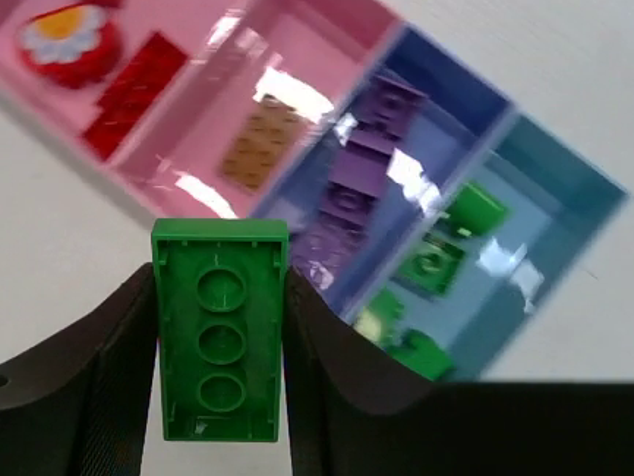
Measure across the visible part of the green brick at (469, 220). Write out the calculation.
True span ≈ 3.2 cm
Opposite edges: (458, 236), (490, 194)
Span in pixels = √((490 − 458)² + (236 − 194)²) = 53 px
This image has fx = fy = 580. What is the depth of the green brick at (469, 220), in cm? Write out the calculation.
Distance from the camera = focal length × true span ÷ span in pixels = 580 × 3.2 ÷ 53 = 35.0 cm
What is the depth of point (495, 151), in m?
0.362
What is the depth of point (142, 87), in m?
0.346
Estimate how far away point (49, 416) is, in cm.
6.3
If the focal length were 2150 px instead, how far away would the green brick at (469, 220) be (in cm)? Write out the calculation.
Distance from the camera = focal length × true span ÷ span in pixels = 2150 × 3.2 ÷ 53 = 129.8 cm
